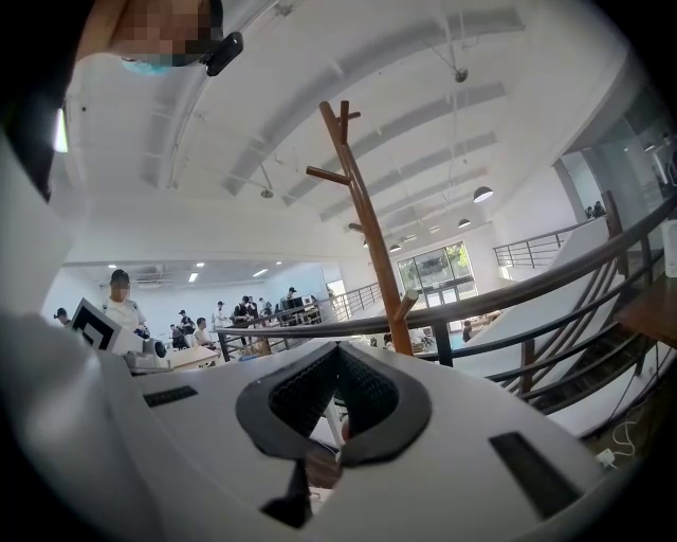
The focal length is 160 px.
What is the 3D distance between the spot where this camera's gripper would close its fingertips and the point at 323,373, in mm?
29

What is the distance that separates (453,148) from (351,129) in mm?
2614

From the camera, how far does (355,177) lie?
290 mm

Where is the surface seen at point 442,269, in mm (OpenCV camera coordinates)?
(4071, 147, 5624)

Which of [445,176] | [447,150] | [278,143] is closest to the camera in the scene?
[278,143]

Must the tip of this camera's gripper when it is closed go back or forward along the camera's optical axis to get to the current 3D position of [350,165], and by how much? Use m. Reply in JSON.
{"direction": "forward", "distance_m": 0.190}

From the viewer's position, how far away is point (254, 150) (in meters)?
2.106

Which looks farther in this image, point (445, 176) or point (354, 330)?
point (445, 176)

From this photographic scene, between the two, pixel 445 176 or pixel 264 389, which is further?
pixel 445 176

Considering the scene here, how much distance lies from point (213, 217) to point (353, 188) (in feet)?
12.959

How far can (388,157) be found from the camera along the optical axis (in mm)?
3189

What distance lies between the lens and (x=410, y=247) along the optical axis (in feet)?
20.618

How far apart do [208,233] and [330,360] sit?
13.211 ft

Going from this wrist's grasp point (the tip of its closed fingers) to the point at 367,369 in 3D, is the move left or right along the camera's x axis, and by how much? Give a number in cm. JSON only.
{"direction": "right", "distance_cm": 2.1}

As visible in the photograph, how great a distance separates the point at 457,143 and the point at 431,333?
6555 millimetres

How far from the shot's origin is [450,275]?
5.454 m

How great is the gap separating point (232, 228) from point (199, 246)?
837 mm

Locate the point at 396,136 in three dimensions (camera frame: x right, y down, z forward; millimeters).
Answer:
(1127, -2565, 2542)

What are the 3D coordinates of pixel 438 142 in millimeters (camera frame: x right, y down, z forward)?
(2275, -2826, 2757)

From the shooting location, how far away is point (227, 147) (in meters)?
1.899

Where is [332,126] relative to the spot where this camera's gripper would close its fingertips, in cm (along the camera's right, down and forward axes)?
(-0.9, -39.3, 21.0)

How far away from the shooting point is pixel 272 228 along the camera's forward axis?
3.962 metres

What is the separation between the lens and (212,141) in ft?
5.480

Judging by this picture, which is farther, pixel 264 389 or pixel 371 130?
pixel 371 130

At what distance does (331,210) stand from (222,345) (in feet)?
14.219

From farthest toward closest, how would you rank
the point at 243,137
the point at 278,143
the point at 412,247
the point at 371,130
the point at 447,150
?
the point at 412,247 > the point at 447,150 > the point at 371,130 > the point at 278,143 > the point at 243,137

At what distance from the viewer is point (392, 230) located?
20.482 feet
